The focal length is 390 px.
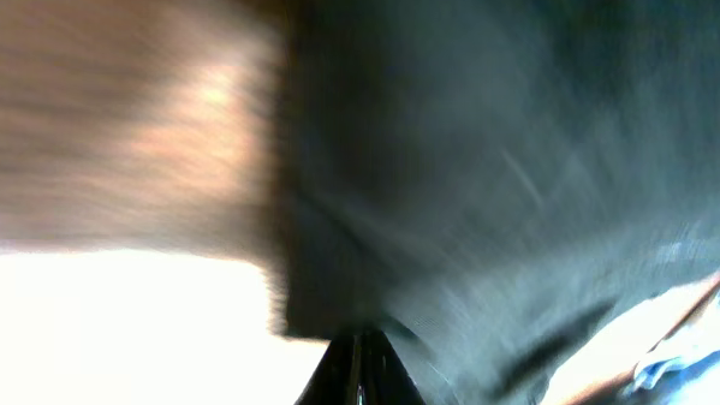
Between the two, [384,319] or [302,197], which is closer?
[302,197]

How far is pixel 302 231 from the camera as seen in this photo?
0.290 ft

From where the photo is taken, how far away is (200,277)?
83mm

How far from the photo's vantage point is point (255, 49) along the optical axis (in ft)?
0.21

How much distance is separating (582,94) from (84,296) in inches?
5.05

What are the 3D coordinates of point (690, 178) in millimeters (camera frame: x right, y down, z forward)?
(147, -11, 171)

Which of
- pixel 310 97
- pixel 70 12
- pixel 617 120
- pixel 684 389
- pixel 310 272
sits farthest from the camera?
pixel 684 389

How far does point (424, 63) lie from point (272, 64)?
0.103ft

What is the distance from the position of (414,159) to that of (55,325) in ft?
0.27

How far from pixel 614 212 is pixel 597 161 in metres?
0.04

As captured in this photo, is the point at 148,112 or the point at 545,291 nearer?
the point at 148,112

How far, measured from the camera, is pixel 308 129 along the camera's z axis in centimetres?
7.5

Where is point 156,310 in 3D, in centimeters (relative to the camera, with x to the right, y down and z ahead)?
(-4.4, 2.3, 8.4)

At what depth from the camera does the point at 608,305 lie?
228mm

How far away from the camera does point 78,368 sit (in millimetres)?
84

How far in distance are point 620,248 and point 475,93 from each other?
0.14 metres

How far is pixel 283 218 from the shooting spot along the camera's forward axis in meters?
0.08

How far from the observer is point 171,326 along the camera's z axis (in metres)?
0.09

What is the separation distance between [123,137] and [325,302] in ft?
0.21

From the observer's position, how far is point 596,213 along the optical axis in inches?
5.95

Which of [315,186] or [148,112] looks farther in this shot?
[315,186]

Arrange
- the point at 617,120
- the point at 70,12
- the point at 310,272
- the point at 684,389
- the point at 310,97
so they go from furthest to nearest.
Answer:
the point at 684,389 > the point at 617,120 > the point at 310,272 > the point at 310,97 > the point at 70,12

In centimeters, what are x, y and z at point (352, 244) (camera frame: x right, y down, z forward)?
(-0.2, 1.1, 9.9)
